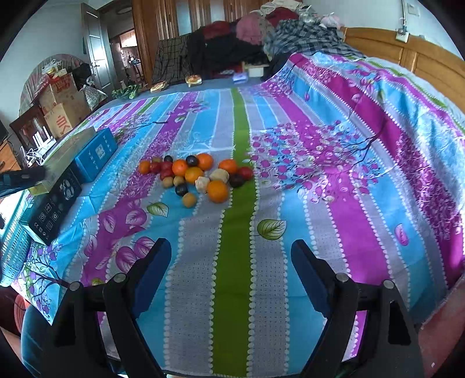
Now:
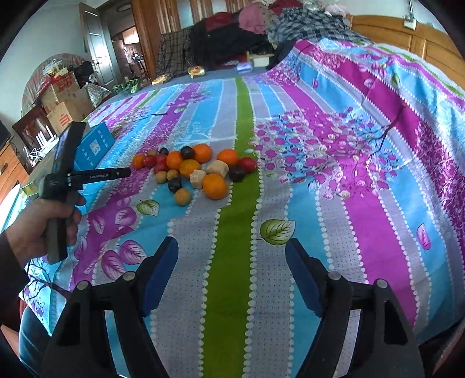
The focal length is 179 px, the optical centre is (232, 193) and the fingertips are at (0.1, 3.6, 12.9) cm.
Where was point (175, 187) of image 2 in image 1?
[182, 192]
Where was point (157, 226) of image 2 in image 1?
[169, 225]
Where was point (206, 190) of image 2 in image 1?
[210, 194]
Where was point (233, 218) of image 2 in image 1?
[234, 218]
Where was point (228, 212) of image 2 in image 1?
[229, 213]
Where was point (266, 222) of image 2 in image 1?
[262, 221]
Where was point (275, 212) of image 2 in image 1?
[269, 213]
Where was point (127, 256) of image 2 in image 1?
[141, 251]
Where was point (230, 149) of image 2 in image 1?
[229, 159]
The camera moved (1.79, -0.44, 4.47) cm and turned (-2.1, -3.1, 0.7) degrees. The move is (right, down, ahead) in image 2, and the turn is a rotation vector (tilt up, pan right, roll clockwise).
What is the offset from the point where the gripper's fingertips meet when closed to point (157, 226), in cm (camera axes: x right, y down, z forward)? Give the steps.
In image 1: (169, 225)
Lens distortion: too large to triangulate
Depth ≈ 21.8 cm
Right of the camera ≈ -9.9 cm
Down from the camera ≈ 4.3 cm
From the fingertips = (right, down, depth) - fingertips = (-9.9, 4.3, 21.8) - (0.1, 3.6, 12.9) = (-10.0, 0.7, 8.9) cm
Between the fingers? no
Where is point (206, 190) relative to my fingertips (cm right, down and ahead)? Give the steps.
In image 1: (210, 194)
Lens distortion: small
Corrected for the turn = (210, 194) rotated by (2.1, 3.1, -0.7) degrees = (220, 188)
Disparity in x = 220 - 206 = 14 px
Pixels from centre = 220 - 232 = -12 px
Depth = (focal length * move right - pixels from centre * move ahead) / disparity = (179 * 1.79 - (-12) * 4.47) / 14 = (320.41 - (-53.64)) / 14 = 374.05 / 14 = 26.7 cm
Right of the camera = (x - centre x) * depth / focal length = (206 - 232) * 26.7 / 179 = -3.9 cm
Down from the camera = (y - centre y) * depth / focal length = (190 - 193) * 26.7 / 179 = -0.4 cm
From the fingertips = (right, down, depth) - fingertips = (-3.9, -0.4, 26.7) - (0.1, 3.6, 12.9) = (-4.0, -4.0, 13.8) cm
Between the fingers? no
